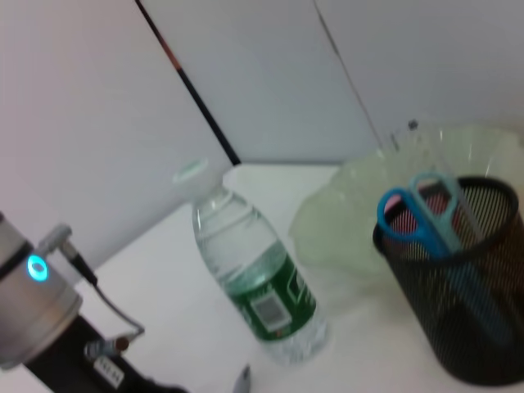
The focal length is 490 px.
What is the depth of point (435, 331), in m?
0.299
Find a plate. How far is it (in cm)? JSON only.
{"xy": [352, 205], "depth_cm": 52.2}
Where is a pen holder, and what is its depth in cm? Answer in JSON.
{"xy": [458, 279], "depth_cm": 26.8}
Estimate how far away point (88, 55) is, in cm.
81.5
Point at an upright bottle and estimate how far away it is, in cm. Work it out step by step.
Position in the image: (255, 282)
Opposite edges: (191, 168), (307, 358)
Size in the image = √((307 - 191)² + (358 - 168)²) = 223 px
True size ≈ 17.8 cm
Depth = focal length · true size / size in the image = 490 · 17.8 / 223 = 39.1 cm
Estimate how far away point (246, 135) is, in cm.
88.4
